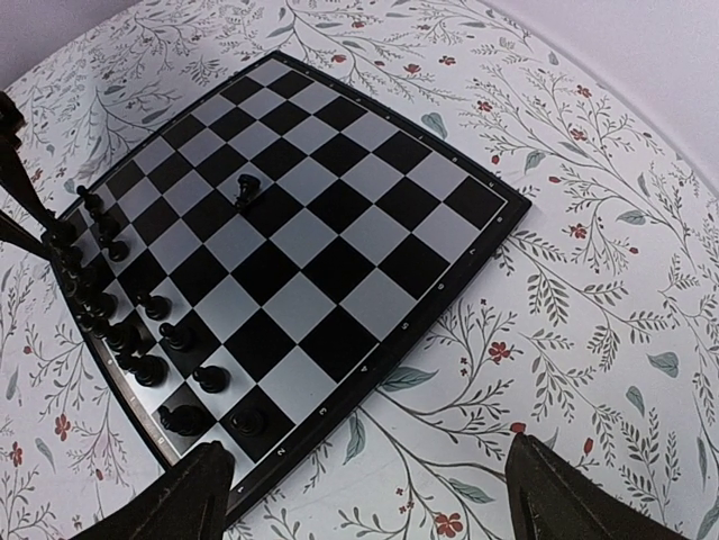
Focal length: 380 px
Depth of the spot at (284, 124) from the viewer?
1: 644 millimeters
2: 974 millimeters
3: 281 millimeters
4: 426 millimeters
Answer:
3
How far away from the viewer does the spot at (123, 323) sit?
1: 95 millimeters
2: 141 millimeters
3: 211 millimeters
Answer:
3
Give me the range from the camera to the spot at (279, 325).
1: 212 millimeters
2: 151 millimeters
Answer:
1
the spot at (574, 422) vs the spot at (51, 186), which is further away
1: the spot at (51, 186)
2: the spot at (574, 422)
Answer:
1
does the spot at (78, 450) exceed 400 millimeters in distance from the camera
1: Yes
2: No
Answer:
2
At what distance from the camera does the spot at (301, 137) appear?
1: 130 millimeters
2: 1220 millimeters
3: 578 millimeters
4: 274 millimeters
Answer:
4
